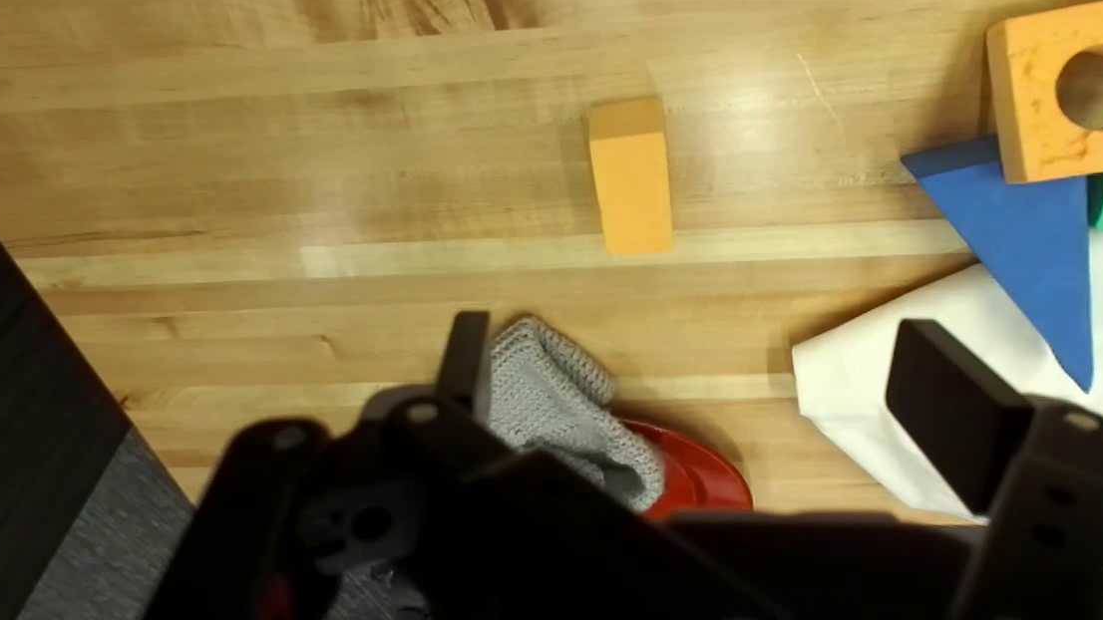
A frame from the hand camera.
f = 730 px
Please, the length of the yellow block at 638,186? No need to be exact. 8 cm.
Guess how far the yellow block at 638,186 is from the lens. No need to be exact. 37 cm.
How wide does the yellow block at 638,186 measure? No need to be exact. 4 cm.
